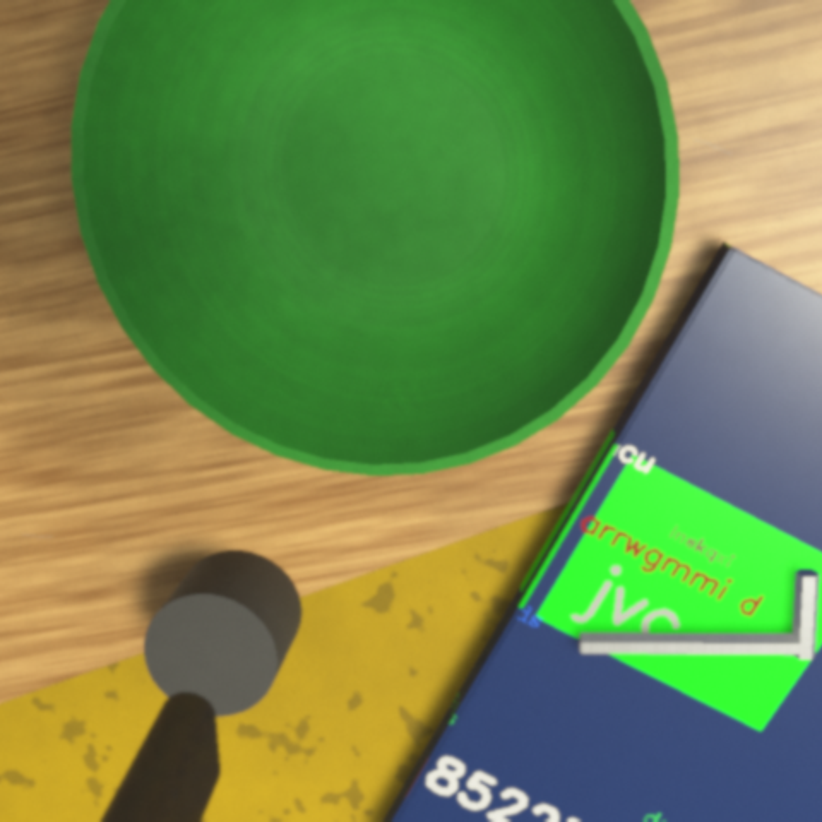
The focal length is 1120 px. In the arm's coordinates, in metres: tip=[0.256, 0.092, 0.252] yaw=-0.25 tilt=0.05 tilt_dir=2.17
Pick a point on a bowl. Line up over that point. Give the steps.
Bowl: pixel (377, 213)
Where the gripper would land: (584, 357)
Error right in the picture ≈ -0.055 m
Error up in the picture ≈ 0.039 m
Picture right, in the arm's axes = (cos(yaw), sin(yaw)) = (cos(-0.25), sin(-0.25)) = (0.969, -0.247)
Picture up, in the arm's axes = (-sin(yaw), cos(yaw)) = (0.247, 0.969)
Move = error right · picture right + error up · picture up = -0.055 · (0.969, -0.247) + 0.039 · (0.247, 0.969) = (-0.044, 0.051) m
New position = tip + move = (0.256, 0.092) + (-0.044, 0.051) = (0.212, 0.143) m
Length of the move = √((-0.044)² + 0.051²) = 0.067 m
Already lined up (within 0.02 m)? 0.067 ≥ 0.02, so no
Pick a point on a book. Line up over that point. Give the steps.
Book: pixel (714, 535)
Where the gripper would land: (584, 357)
Error right in the picture ≈ 0.036 m
Error up in the picture ≈ -0.044 m
Picture right, in the arm's axes = (cos(yaw), sin(yaw)) = (cos(-0.25), sin(-0.25)) = (0.969, -0.247)
Picture up, in the arm's axes = (-sin(yaw), cos(yaw)) = (0.247, 0.969)
Move = error right · picture right + error up · picture up = 0.036 · (0.969, -0.247) + (-0.044) · (0.247, 0.969) = (0.024, -0.052) m
New position = tip + move = (0.256, 0.092) + (0.024, -0.052) = (0.280, 0.040) m
Length of the move = √(0.024² + (-0.052)²) = 0.057 m
Already lined up (within 0.02 m)? 0.057 ≥ 0.02, so no
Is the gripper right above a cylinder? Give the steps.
Cylinder: pixel (225, 631)
Where the gripper would land: (584, 357)
Error right in the picture ≈ -0.095 m
Error up in the picture ≈ -0.071 m
Picture right, in the arm's axes = (cos(yaw), sin(yaw)) = (cos(-0.25), sin(-0.25)) = (0.969, -0.247)
Picture up, in the arm's axes = (-sin(yaw), cos(yaw)) = (0.247, 0.969)
Move = error right · picture right + error up · picture up = -0.095 · (0.969, -0.247) + (-0.071) · (0.247, 0.969) = (-0.110, -0.045) m
New position = tip + move = (0.256, 0.092) + (-0.110, -0.045) = (0.146, 0.047) m
Length of the move = √((-0.110)² + (-0.045)²) = 0.119 m
Lined up (within 0.02 m)? 0.119 ≥ 0.02, so no
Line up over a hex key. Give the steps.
Hex key: pixel (725, 641)
Where the gripper would land: (584, 357)
Error right in the picture ≈ 0.039 m
Error up in the picture ≈ -0.074 m
Picture right, in the arm's axes = (cos(yaw), sin(yaw)) = (cos(-0.25), sin(-0.25)) = (0.969, -0.247)
Picture up, in the arm's axes = (-sin(yaw), cos(yaw)) = (0.247, 0.969)
Move = error right · picture right + error up · picture up = 0.039 · (0.969, -0.247) + (-0.074) · (0.247, 0.969) = (0.020, -0.081) m
New position = tip + move = (0.256, 0.092) + (0.020, -0.081) = (0.276, 0.011) m
Length of the move = √(0.020² + (-0.081)²) = 0.083 m
Already lined up (within 0.02 m)? 0.083 ≥ 0.02, so no
